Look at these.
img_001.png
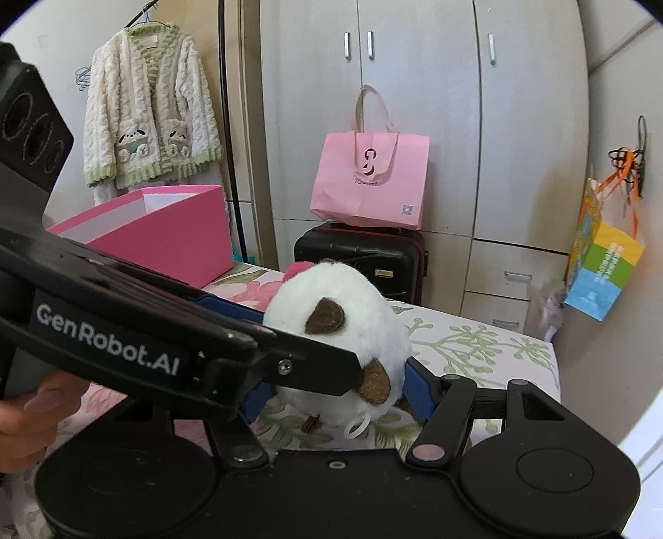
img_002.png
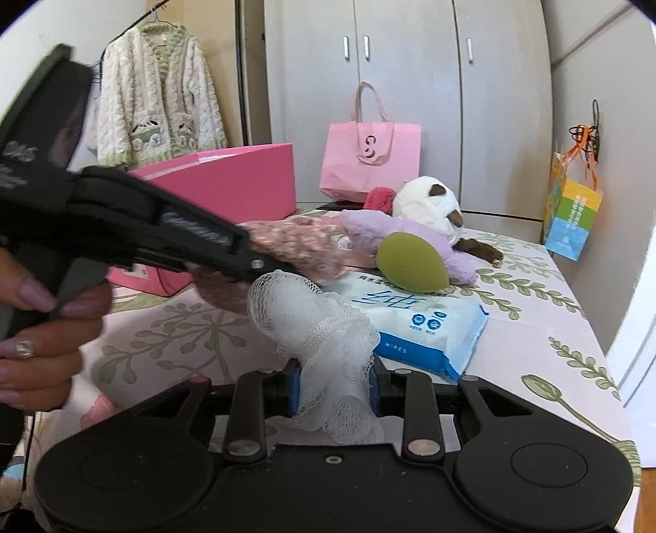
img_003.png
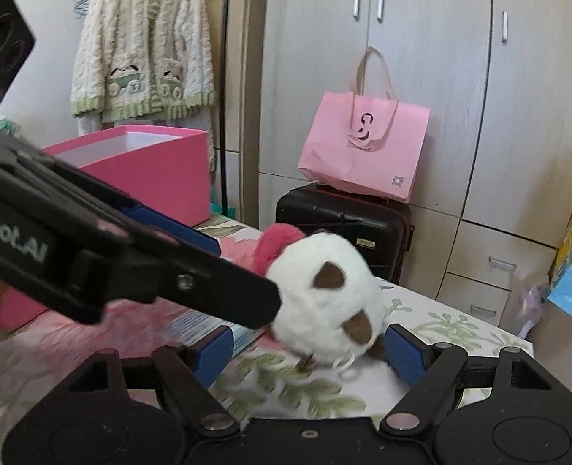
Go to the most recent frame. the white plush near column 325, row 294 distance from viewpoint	17 cm
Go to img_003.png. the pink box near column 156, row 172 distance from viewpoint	30 cm
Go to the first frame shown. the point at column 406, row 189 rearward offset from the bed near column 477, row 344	50 cm
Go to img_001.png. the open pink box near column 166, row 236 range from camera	28 cm
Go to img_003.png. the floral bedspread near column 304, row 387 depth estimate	18 cm
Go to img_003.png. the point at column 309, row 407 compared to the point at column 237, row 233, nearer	the point at column 309, row 407
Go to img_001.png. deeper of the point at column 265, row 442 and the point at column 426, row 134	the point at column 426, row 134
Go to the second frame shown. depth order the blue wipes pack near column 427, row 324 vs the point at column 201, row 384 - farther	the blue wipes pack near column 427, row 324
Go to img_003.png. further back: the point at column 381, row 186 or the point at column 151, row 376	the point at column 381, row 186
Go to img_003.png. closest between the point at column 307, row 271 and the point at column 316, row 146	the point at column 307, row 271
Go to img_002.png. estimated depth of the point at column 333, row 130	93 cm
